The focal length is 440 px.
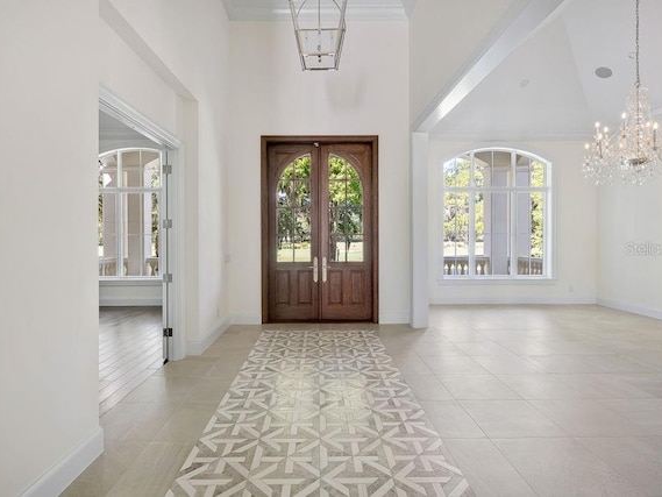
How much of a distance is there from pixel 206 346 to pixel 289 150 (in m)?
3.19

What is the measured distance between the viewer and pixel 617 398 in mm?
3575

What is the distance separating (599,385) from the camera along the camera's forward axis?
3893mm

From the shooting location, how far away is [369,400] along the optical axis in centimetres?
349

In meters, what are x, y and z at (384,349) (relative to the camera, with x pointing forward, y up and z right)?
(5.08, -1.18, 0.62)

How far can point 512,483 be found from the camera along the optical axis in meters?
2.32

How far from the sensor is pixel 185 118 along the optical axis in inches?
192

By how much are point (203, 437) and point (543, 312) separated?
22.0ft

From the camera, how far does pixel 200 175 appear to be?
5002 mm

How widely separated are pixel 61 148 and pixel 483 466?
2875 mm

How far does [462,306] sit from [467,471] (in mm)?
6213

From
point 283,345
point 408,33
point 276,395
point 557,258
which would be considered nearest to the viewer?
point 276,395

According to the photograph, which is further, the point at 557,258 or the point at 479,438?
the point at 557,258

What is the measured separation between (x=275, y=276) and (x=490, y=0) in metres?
4.55

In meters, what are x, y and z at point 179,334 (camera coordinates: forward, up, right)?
(4.73, -0.94, -1.65)

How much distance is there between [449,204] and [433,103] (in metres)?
4.09

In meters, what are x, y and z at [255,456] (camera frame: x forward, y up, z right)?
(2.58, -1.24, -0.45)

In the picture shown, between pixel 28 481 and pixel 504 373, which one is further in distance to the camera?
pixel 504 373

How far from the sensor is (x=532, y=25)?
3066 mm

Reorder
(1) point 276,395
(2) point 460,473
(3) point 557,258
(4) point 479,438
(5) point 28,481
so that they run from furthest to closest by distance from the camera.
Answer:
(3) point 557,258, (1) point 276,395, (4) point 479,438, (2) point 460,473, (5) point 28,481

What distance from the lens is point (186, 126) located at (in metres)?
4.88

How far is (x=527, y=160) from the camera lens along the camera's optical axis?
8.94 m

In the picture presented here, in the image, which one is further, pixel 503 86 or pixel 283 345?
pixel 503 86
